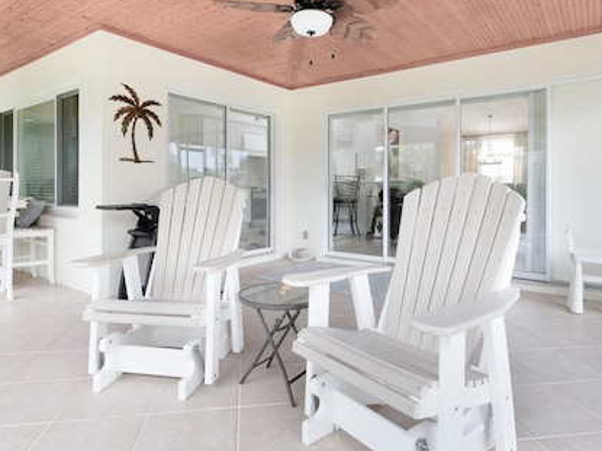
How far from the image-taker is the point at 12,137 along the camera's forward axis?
16.5 feet

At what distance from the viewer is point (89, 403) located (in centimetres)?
192

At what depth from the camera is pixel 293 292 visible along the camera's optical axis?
2.20 meters

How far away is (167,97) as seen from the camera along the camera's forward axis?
414cm

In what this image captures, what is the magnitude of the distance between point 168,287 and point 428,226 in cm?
160

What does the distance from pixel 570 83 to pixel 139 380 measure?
4.41 metres

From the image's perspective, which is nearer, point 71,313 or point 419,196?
point 419,196

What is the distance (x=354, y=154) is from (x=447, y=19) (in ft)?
7.03

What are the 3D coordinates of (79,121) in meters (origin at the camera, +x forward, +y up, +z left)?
(3.86, 1.00, 2.13)

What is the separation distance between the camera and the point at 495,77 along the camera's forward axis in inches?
167

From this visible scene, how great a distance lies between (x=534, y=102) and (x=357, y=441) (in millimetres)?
3886

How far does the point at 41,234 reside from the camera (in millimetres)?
4140

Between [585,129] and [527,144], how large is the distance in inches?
19.5

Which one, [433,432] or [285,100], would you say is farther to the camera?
[285,100]

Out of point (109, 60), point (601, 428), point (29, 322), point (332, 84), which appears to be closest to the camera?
point (601, 428)

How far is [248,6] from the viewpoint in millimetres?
2500

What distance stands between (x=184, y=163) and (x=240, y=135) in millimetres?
1001

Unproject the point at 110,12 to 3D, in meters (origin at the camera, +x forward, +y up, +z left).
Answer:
(3.33, 1.78, 1.59)

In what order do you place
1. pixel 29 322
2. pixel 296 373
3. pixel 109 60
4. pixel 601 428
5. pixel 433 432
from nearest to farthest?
pixel 433 432 → pixel 601 428 → pixel 296 373 → pixel 29 322 → pixel 109 60

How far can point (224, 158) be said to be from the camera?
498 cm

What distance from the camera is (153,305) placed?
2083mm

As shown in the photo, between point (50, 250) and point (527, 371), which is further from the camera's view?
point (50, 250)

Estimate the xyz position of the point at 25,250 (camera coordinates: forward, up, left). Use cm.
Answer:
(468, -28, 318)
